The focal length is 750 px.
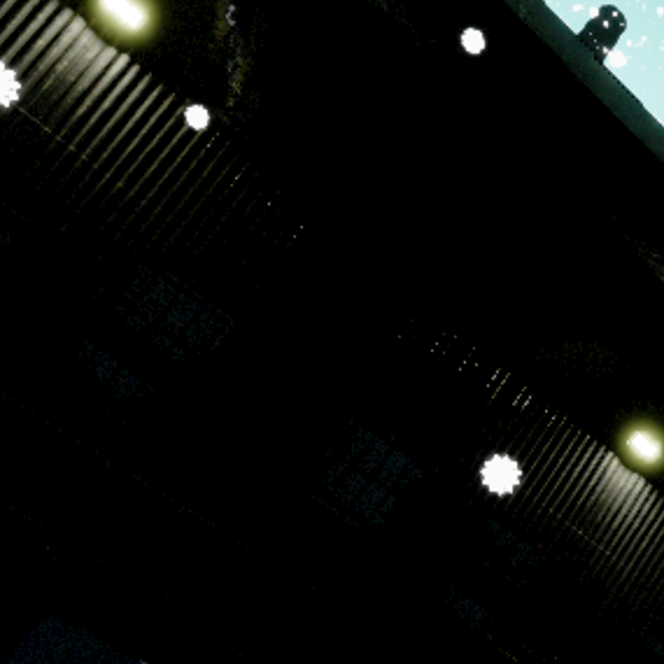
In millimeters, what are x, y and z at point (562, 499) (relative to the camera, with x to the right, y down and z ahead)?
(3651, 2641, 10935)

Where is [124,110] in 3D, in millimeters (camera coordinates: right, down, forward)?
(-2356, -2601, 10658)

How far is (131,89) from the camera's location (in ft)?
35.1

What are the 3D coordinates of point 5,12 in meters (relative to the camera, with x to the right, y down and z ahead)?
(-3.58, -3.58, 10.59)

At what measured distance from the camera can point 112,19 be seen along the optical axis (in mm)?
10738

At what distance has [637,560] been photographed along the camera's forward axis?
36.1 ft

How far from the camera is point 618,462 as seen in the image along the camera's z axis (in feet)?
36.4

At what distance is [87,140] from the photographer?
1056cm

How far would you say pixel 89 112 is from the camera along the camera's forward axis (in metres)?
10.6

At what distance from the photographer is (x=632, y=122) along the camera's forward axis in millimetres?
4887

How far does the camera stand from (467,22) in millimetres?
5890

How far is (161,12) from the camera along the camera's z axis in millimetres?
10828
